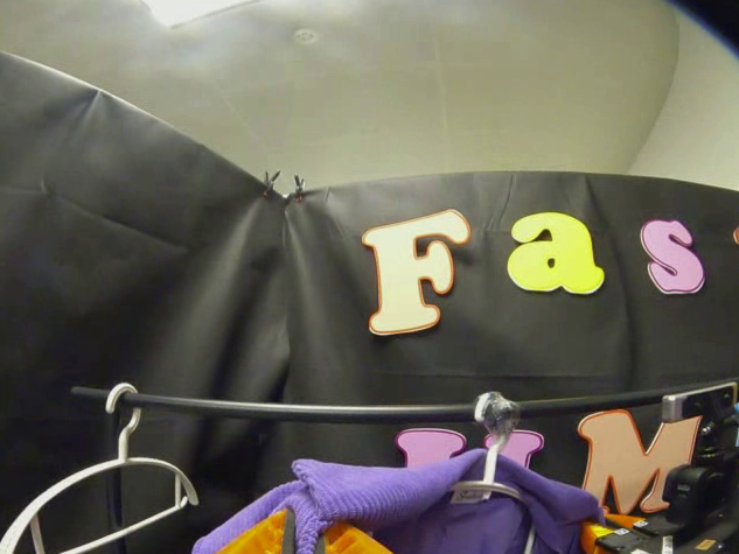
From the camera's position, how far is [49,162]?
0.42 m

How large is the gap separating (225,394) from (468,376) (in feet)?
1.65

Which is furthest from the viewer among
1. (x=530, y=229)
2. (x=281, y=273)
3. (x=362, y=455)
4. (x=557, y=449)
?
(x=281, y=273)

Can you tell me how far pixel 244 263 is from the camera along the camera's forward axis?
0.85 m

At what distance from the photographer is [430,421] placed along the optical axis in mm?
294

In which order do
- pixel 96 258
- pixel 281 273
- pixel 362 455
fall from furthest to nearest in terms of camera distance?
pixel 281 273
pixel 362 455
pixel 96 258

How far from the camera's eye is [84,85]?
487mm

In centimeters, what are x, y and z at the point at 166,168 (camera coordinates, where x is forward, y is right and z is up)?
(67.1, -40.5, 27.7)

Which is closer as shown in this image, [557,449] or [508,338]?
[557,449]

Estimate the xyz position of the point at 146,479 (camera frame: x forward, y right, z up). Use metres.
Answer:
(0.452, -0.365, -0.378)

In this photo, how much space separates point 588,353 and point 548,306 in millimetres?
146

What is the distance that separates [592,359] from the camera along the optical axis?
660 millimetres

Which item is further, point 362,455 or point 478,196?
point 478,196

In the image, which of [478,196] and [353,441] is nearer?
[353,441]

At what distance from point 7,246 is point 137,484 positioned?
1.588ft

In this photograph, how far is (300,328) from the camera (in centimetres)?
90.3

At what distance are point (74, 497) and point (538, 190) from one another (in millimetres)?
1218

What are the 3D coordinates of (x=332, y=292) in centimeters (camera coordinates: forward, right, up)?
(93.2, -9.3, -4.3)

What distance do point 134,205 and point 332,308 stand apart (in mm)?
531

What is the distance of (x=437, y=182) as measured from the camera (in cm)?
99.9

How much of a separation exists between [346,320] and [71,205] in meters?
0.66

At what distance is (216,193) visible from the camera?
32.10 inches

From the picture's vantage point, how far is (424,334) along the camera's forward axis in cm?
81.0
